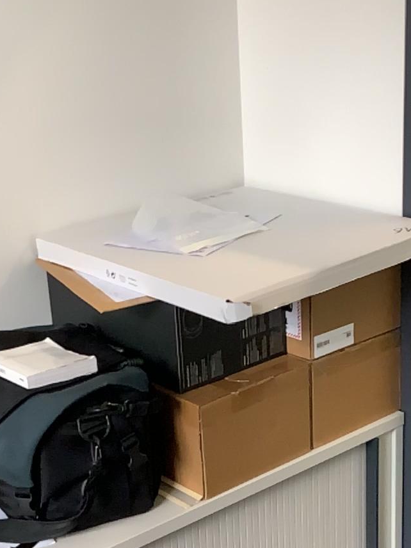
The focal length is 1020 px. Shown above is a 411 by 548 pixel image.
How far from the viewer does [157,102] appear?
2011 mm

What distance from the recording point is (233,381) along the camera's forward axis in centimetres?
167

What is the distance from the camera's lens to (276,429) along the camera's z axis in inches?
69.1

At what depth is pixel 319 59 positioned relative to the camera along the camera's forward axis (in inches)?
76.5

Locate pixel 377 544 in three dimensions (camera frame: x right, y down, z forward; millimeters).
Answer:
(341, 536, 1989)

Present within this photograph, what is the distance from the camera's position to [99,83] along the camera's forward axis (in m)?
1.92

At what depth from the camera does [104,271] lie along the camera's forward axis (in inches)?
66.2

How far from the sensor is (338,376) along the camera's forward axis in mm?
1823

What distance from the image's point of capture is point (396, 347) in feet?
6.22

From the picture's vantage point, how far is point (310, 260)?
1634mm
